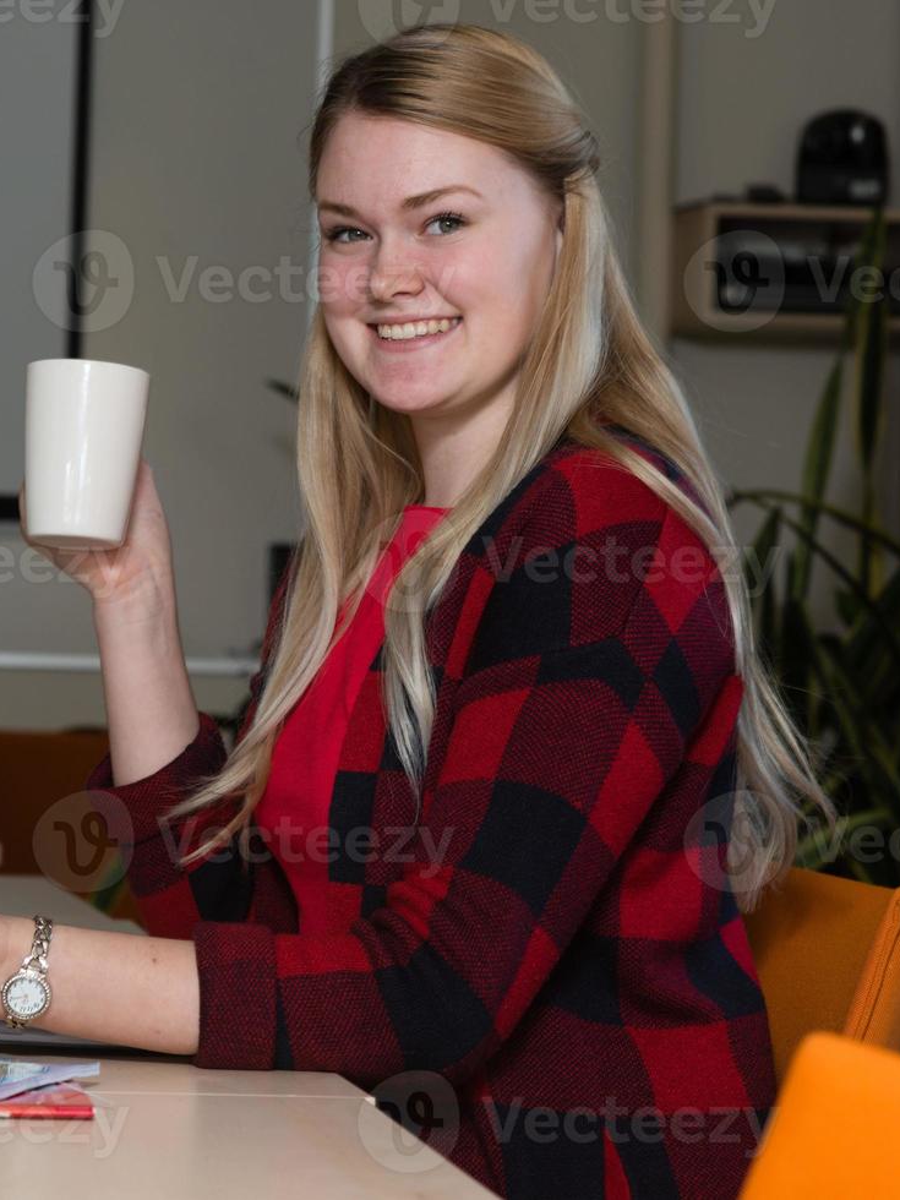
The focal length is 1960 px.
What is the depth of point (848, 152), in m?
4.59
